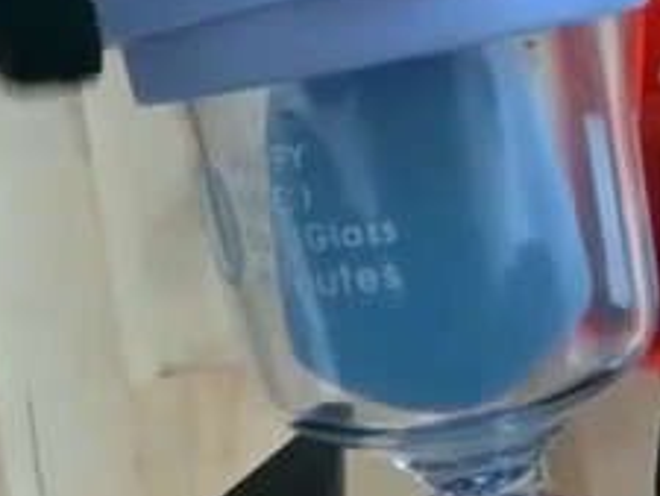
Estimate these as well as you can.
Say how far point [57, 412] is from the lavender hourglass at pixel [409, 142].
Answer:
28.8 centimeters
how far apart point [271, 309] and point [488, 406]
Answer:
1.8 centimeters
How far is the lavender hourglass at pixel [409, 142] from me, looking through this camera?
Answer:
6.5 centimeters
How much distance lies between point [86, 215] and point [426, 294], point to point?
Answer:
28.7 centimeters
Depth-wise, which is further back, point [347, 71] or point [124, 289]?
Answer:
point [124, 289]
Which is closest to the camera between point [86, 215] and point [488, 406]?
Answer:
point [488, 406]
